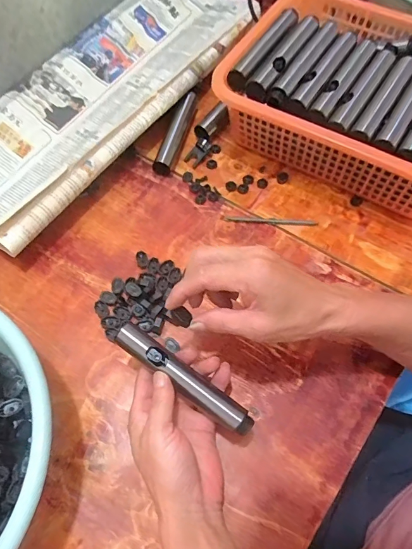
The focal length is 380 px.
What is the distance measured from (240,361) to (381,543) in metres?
0.25

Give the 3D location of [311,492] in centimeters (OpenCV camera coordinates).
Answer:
(10.0, 20.9, 33.8)

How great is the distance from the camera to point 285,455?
0.36 metres

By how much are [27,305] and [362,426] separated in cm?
39.7

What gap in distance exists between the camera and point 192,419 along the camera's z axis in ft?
1.13

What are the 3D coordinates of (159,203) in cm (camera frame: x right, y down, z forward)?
(-6.4, -9.0, 53.1)

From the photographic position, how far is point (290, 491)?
33.8cm

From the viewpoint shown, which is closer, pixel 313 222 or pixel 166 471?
pixel 166 471

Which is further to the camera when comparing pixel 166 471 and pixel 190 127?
pixel 190 127

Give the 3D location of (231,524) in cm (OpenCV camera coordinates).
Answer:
(2.4, 23.2, 32.1)

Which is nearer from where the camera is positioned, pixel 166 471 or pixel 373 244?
pixel 166 471

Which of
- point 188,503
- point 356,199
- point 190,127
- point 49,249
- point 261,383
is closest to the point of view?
point 188,503

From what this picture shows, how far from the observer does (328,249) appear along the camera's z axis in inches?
19.60

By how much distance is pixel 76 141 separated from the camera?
53.6 centimetres

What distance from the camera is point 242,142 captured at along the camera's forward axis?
58.3 centimetres

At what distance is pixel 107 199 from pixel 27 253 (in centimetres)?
12.8

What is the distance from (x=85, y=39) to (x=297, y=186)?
1.222 feet

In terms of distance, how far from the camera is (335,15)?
613 mm

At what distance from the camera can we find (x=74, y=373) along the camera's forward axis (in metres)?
0.40

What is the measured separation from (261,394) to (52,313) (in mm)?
257

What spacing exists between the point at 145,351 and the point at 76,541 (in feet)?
0.61

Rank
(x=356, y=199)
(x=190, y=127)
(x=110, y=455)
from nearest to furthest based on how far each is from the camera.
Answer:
(x=110, y=455)
(x=356, y=199)
(x=190, y=127)

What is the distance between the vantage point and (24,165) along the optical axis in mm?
513
